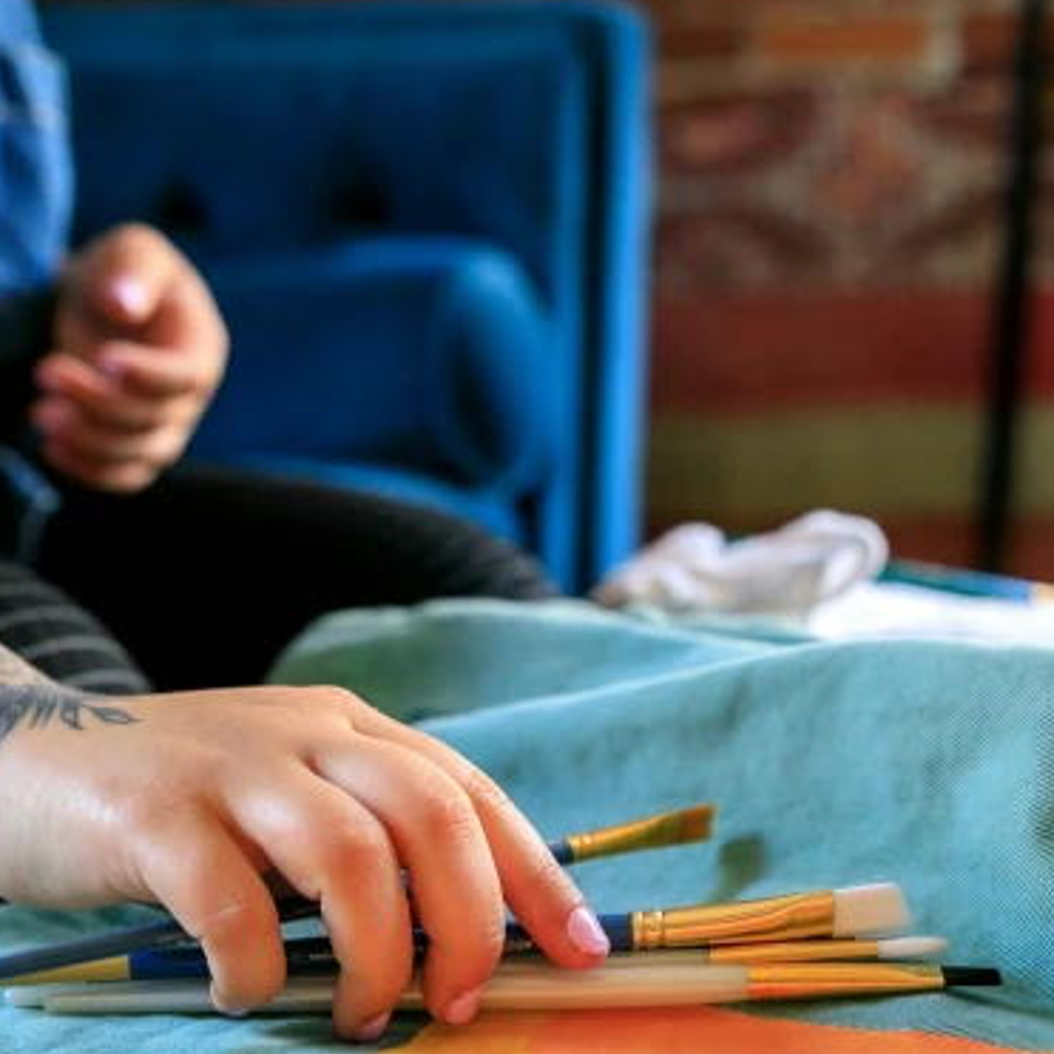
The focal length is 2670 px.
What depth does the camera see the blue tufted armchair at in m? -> 2.35 metres
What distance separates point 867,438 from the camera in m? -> 2.82 metres
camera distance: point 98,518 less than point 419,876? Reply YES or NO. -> NO
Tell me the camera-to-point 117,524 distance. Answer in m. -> 1.53 metres
